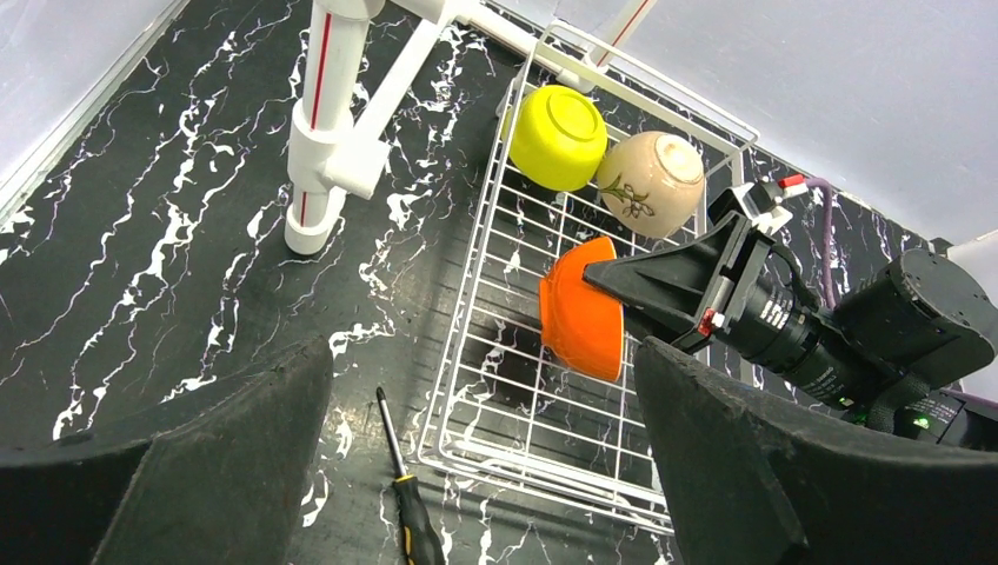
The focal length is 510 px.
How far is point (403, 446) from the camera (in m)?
0.409
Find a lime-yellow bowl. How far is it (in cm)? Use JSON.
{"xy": [559, 134], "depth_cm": 47.7}
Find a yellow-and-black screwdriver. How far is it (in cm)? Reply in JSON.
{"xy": [420, 542], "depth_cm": 36.8}
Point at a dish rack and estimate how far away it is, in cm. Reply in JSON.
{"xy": [531, 426], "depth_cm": 45.3}
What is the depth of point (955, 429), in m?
0.314
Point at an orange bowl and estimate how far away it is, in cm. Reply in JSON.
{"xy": [580, 311], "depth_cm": 36.0}
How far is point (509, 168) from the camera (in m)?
0.560
